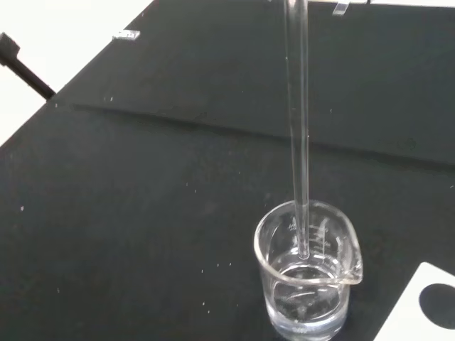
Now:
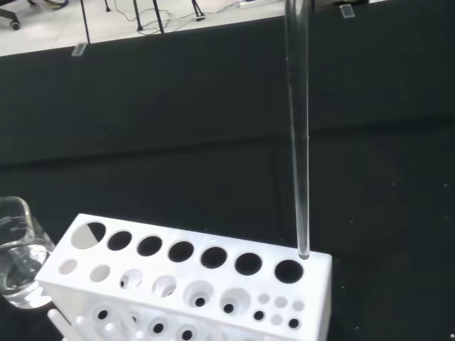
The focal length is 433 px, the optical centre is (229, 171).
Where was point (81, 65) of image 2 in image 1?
[343, 32]
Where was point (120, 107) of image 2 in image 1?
[399, 97]
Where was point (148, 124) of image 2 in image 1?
[442, 130]
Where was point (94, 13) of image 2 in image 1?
out of view
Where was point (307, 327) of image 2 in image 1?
out of view
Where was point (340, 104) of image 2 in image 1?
out of view
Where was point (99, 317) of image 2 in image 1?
out of view
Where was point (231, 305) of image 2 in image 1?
out of view
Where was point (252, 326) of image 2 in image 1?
out of view
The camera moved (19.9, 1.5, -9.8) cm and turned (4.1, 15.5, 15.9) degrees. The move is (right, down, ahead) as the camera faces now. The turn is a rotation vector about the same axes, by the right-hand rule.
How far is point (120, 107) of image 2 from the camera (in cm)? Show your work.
In image 1: (399, 97)
Lens distortion: small
Corrected for the turn = (399, 97) rotated by (-4.1, -15.5, -15.9) degrees = (254, 107)
Disparity in x = 254 - 120 = 134 px
Pixels from centre = 254 - 229 = 25 px
Depth = (focal length · move right - pixels from centre · move ahead) / disparity = (433 · 19.9 - 25 · (-9.8)) / 134 = (8616.7 - (-245)) / 134 = 8861.7 / 134 = 66.1 cm
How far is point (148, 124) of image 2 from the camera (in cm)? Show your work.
In image 1: (442, 130)
Lens distortion: small
Corrected for the turn = (442, 130) rotated by (-4.1, -15.5, -15.9) degrees = (298, 127)
Disparity in x = 298 - 148 = 150 px
Pixels from centre = 298 - 229 = 69 px
Depth = (focal length · move right - pixels from centre · move ahead) / disparity = (433 · 19.9 - 69 · (-9.8)) / 150 = (8616.7 - (-676.2)) / 150 = 9292.9 / 150 = 62.0 cm
